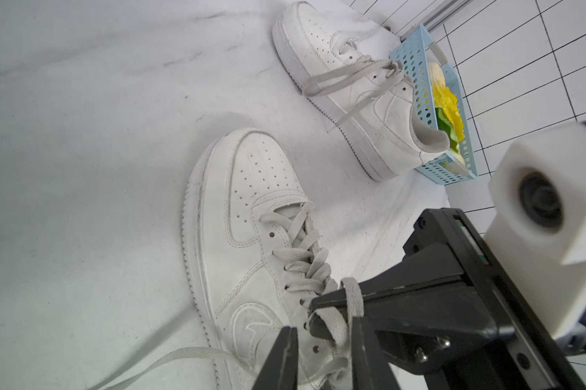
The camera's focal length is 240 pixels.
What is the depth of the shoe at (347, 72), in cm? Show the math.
Real size: about 25.6 cm
Edges: (291, 4), (421, 164)
Size in pixels = sqrt((421 - 291)^2 + (164 - 4)^2) = 206 px
Distance from the camera = focal length * real size / size in pixels = 240 * 25.6 / 206 = 29.8 cm
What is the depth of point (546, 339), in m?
0.101
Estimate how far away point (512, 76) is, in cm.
53.0
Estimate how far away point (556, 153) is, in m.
0.071
